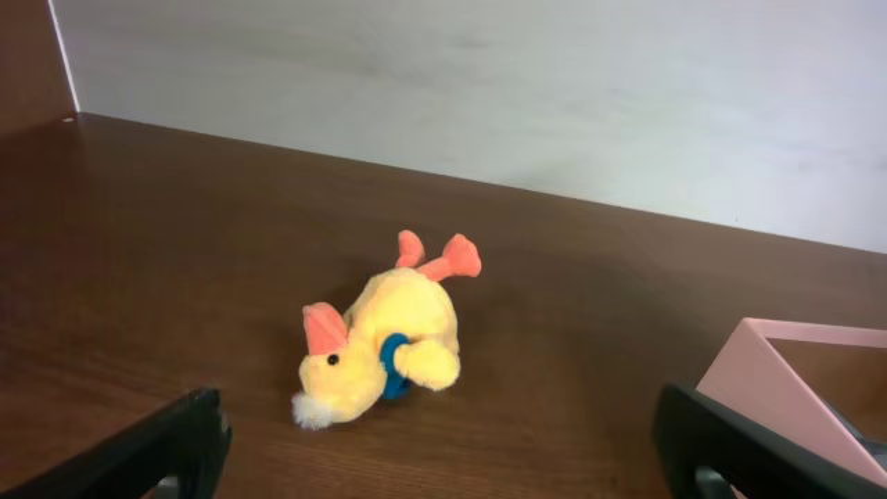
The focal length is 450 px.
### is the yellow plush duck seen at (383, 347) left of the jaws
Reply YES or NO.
YES

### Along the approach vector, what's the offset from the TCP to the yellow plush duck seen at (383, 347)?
around 14.5 centimeters

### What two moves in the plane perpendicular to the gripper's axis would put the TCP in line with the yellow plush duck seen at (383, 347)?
left 3.7 centimeters, down 9.8 centimeters

